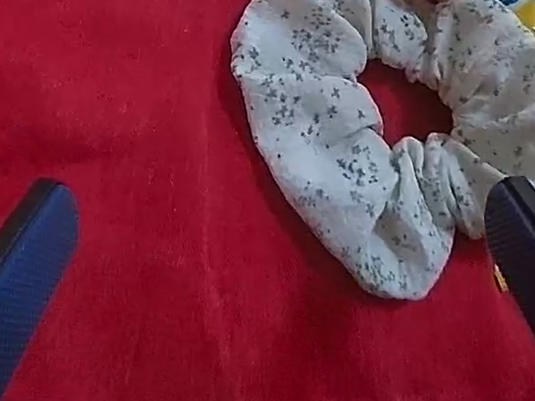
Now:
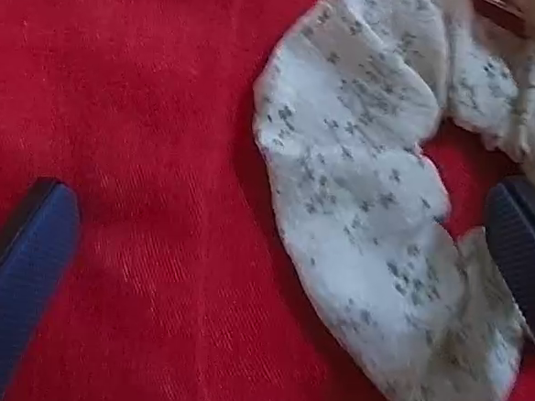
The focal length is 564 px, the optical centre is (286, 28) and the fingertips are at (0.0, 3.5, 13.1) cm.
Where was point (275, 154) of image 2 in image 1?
[247, 80]
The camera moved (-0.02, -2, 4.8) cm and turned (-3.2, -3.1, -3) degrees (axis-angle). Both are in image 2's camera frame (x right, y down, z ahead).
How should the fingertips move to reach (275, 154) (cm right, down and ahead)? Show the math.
Match in image 1: (247, 80)
Lens distortion: small
Without the rotation = (247, 80) rotated by (3.2, 3.1, 3) degrees = (276, 47)
Shift in y = 47 - 154 = -107 px
Pixels from centre = 47 - 28 = 19 px
Depth = (focal length * move down - pixels from centre * move ahead) / shift = (564 * (-2) - 19 * 4.8) / (-107) = (-1128 - 91.2) / (-107) = -1219.2 / (-107) = 11.4 cm
Right of the camera = (x - centre x) * depth / focal length = (275 - 286) * 11.4 / 564 = -0.2 cm
Down from the camera = (y - centre y) * depth / focal length = (154 - 28) * 11.4 / 564 = 2.5 cm
From the fingertips = (right, down, depth) - fingertips = (-0.2, 2.5, 11.4) - (0.0, 3.5, 13.1) = (-0.2, -1.0, -1.7) cm
Between the fingers? maybe
